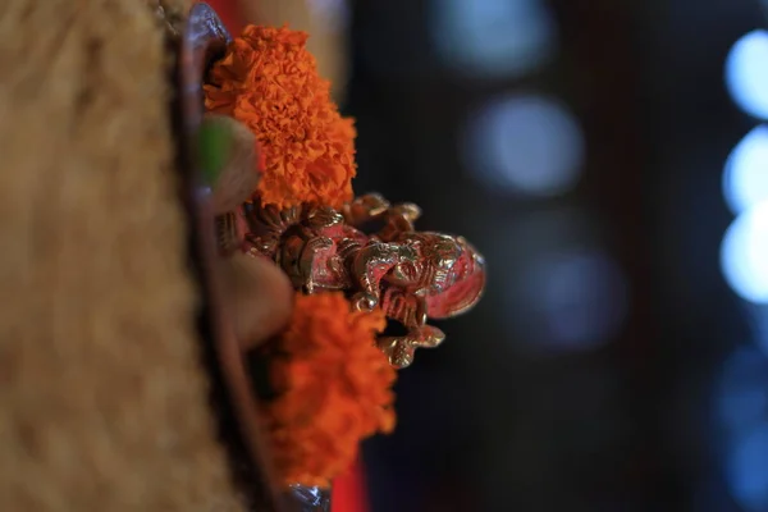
**Question:** Guess how far the metal deity figurine at [368, 264] is from the lens.
A) 13.8 centimeters B) 27.9 centimeters
**Answer:** B

**Question:** How long is the metal deity figurine at [368, 264] in actual size?
A) 7.2 centimeters B) 2.2 centimeters C) 4.0 centimeters
**Answer:** A

